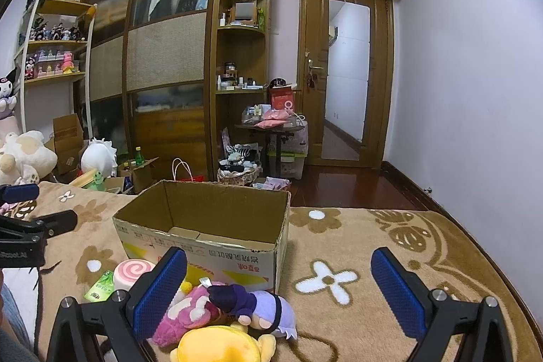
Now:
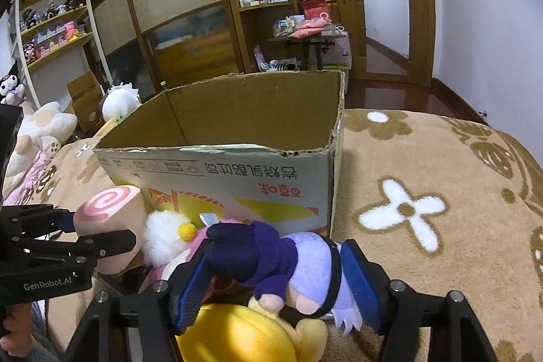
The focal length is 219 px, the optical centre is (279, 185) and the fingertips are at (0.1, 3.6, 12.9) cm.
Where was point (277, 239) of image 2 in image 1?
[245, 292]
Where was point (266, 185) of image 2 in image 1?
[242, 265]
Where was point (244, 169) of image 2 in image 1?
[231, 256]
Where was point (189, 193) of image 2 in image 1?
[192, 264]
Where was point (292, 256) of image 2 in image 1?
[253, 299]
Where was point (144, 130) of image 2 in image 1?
[147, 209]
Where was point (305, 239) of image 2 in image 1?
[260, 293]
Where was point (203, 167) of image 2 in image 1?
[207, 251]
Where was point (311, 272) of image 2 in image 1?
[265, 306]
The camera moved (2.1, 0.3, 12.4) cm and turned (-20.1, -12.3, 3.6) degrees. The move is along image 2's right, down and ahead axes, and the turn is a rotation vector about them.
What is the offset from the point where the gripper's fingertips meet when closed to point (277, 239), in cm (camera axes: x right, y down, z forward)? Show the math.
Same point in image 1: (245, 292)
Lens distortion: too large to triangulate
Estimated depth ≈ 11.6 cm
Right of the camera = (x - centre x) * depth / focal length = (277 - 279) * 11.6 / 219 = -0.1 cm
Down from the camera = (y - centre y) * depth / focal length = (239 - 185) * 11.6 / 219 = 2.9 cm
Offset = (right, down, depth) - fingertips = (-0.1, 2.9, 11.6) - (0.1, 3.6, 12.9) = (-0.2, -0.7, -1.3) cm
Would the fingertips close on that exact spot? maybe
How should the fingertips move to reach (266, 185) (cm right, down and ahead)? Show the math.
Same point in image 1: (242, 265)
Lens distortion: too large to triangulate
Estimated depth ≈ 12.9 cm
Right of the camera = (x - centre x) * depth / focal length = (266 - 279) * 12.9 / 219 = -0.8 cm
Down from the camera = (y - centre y) * depth / focal length = (185 - 185) * 12.9 / 219 = 0.0 cm
Offset = (right, down, depth) - fingertips = (-0.8, 0.0, 12.9) - (0.1, 3.6, 12.9) = (-0.9, -3.6, 0.0) cm
Would the fingertips close on that exact spot? no
